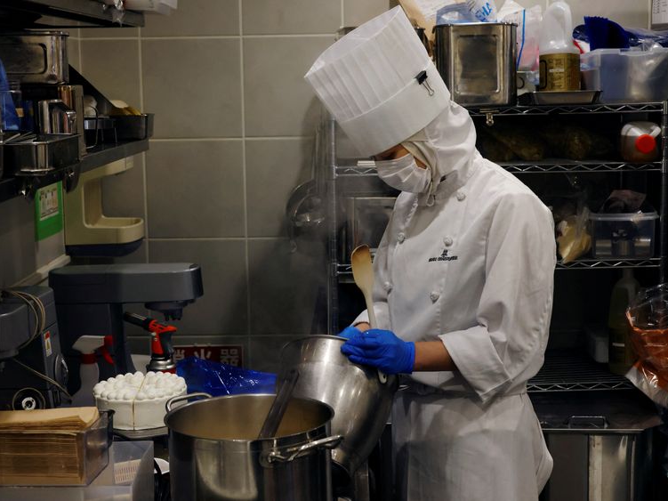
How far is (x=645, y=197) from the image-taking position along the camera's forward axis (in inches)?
112

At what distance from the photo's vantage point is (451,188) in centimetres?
203

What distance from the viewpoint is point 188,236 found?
3216 millimetres

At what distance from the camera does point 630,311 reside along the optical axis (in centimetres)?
278

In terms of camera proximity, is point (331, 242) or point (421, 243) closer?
point (421, 243)

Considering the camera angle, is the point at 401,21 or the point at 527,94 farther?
the point at 527,94

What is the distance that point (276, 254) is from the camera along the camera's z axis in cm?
322

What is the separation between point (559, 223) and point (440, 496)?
113 cm

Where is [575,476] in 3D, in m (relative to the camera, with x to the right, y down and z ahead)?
(0.73, 0.68, 2.75)

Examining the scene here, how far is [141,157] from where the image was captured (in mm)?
3158

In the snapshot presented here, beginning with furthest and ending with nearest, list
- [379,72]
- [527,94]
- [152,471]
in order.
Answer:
[527,94]
[379,72]
[152,471]

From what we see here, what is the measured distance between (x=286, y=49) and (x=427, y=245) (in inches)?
52.1

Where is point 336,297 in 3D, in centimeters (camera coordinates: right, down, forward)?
(1, 14, 276)

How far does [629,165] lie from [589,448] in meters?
0.86

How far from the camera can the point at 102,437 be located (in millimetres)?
1462

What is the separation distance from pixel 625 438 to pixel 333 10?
5.48ft

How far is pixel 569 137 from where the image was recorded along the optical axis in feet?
9.27

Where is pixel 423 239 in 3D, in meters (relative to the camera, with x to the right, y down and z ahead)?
(0.20, -0.02, 2.05)

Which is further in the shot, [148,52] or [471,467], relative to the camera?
[148,52]

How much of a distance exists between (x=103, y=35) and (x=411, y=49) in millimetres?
1541

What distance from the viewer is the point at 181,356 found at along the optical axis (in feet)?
10.6

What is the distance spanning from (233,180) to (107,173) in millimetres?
559

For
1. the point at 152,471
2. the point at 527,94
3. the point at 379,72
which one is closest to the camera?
the point at 152,471
